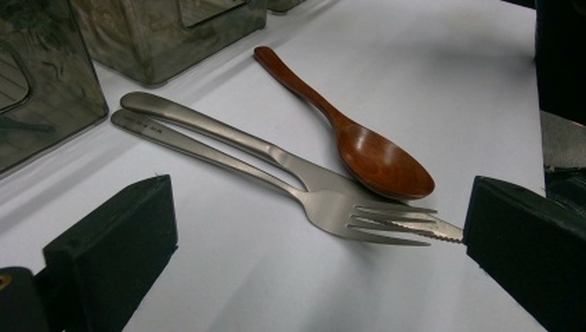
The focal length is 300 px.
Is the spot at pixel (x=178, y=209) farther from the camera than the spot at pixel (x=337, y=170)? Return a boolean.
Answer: False
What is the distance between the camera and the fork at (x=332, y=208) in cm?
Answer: Approx. 16.3 centimeters
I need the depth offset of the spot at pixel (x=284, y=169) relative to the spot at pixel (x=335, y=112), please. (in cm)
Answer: Approx. -2.8 centimeters
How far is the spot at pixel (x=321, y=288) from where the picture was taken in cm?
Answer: Approx. 13.4 centimeters
